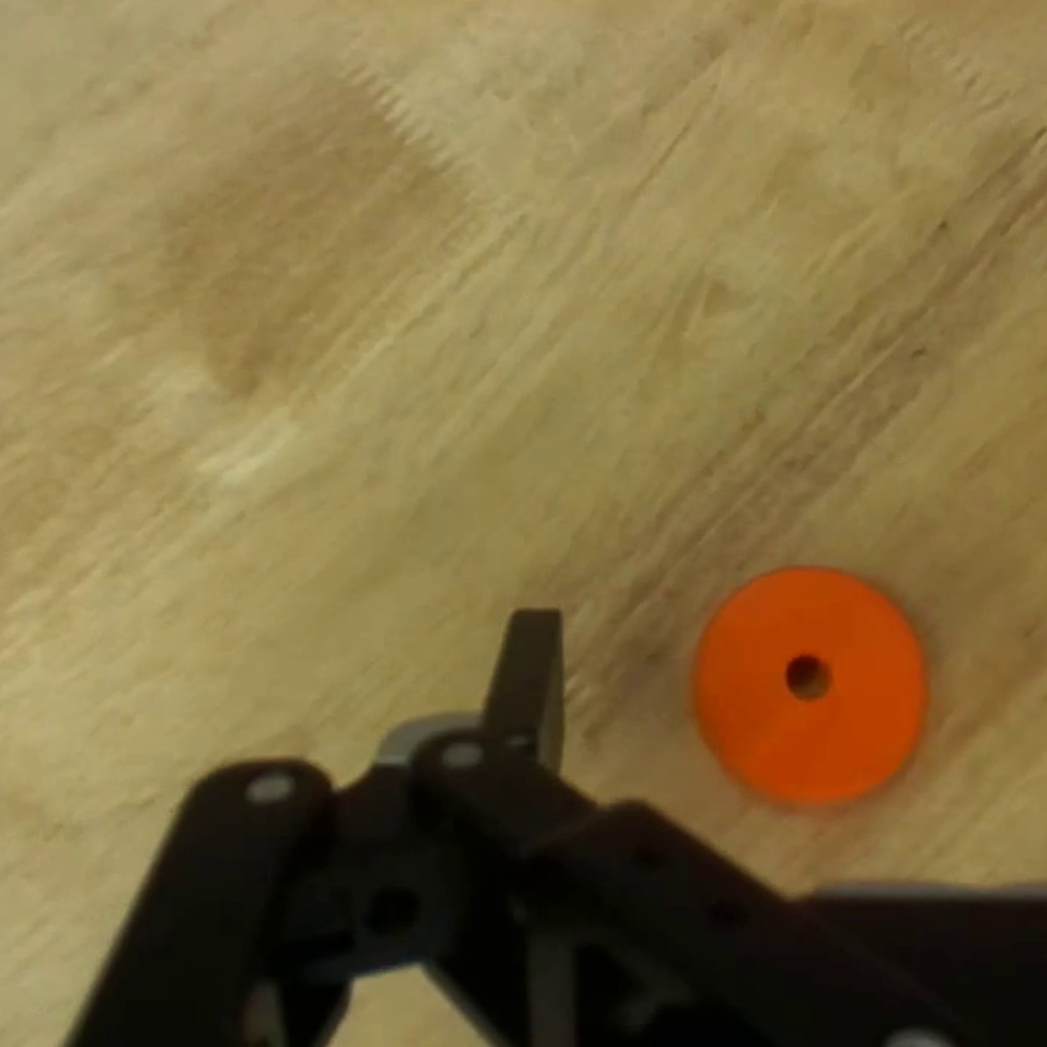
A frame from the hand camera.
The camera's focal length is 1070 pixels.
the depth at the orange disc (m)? 0.173
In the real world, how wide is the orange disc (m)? 0.037
